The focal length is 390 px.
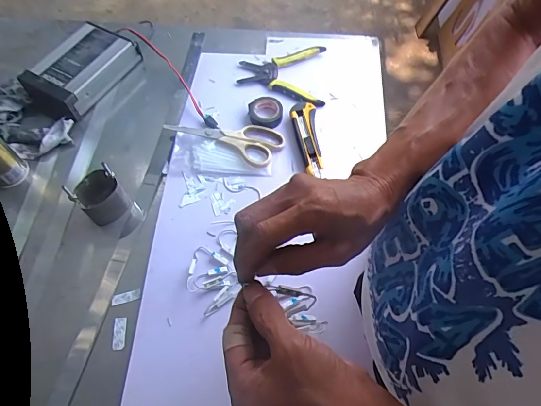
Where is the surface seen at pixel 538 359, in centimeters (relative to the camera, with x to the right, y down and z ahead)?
(15.3, 8.9, 21.9)

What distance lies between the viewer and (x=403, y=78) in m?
1.777

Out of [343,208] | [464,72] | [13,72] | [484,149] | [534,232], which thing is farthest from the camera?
[13,72]

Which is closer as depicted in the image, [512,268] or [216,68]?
[512,268]

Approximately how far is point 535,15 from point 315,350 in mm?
324

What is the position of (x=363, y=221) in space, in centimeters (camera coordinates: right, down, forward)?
(7.2, 1.4, 29.5)

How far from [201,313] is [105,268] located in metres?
0.158

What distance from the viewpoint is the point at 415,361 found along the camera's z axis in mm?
265

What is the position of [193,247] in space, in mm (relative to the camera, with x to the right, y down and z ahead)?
(-108, 62, 538)

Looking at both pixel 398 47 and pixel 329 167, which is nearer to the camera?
pixel 329 167

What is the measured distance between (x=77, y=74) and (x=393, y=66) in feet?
4.978

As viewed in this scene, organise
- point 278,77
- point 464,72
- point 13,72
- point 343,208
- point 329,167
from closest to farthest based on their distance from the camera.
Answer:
point 343,208 → point 464,72 → point 329,167 → point 278,77 → point 13,72

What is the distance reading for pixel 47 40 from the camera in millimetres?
813

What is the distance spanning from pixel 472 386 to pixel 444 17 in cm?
190.8

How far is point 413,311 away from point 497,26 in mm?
267

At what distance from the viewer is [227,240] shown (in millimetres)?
544

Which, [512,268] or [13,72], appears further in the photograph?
[13,72]

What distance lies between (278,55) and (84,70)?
1.131 ft

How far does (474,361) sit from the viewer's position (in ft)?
0.793

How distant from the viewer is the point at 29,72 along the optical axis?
2.204 feet

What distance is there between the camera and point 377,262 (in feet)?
1.093

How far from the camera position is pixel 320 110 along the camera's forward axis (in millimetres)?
652

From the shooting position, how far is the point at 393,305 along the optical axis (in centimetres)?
30.0
